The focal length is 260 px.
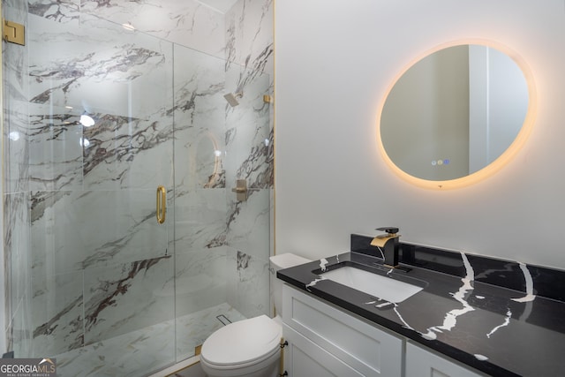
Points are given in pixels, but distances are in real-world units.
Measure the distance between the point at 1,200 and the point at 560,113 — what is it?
2.15m

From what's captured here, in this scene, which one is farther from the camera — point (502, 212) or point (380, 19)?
point (380, 19)

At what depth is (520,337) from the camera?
2.01 feet

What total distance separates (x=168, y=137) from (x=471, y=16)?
6.82ft

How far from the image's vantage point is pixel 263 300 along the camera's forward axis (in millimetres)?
2133

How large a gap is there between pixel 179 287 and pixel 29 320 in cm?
94

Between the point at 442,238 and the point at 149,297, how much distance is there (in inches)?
84.2

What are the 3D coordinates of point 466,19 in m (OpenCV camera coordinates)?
(0.73, -0.66, 1.03)

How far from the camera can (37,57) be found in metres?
1.64

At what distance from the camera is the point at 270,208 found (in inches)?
81.4

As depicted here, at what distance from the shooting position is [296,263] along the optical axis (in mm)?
1667

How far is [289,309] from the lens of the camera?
42.3 inches

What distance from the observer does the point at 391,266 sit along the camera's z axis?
1159 mm

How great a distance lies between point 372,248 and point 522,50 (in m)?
0.96

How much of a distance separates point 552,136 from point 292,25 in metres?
1.60

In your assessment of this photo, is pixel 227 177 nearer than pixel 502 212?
No

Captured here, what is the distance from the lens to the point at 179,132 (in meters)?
2.25

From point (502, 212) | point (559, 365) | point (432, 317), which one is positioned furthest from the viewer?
point (502, 212)

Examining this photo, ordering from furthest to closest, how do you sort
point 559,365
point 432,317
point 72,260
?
point 72,260
point 432,317
point 559,365

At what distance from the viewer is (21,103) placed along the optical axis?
60.4 inches

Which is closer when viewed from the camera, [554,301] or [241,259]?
[554,301]

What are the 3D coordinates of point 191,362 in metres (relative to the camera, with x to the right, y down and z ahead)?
(-0.74, 1.40, 2.11)

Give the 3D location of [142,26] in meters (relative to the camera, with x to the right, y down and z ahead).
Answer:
(-1.15, -1.33, 2.14)
